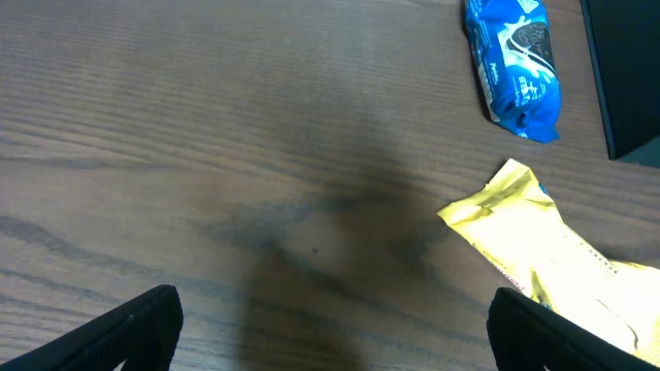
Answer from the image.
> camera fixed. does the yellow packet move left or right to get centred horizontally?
left
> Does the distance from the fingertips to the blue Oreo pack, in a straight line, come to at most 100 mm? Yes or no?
no
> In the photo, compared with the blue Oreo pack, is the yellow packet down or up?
down
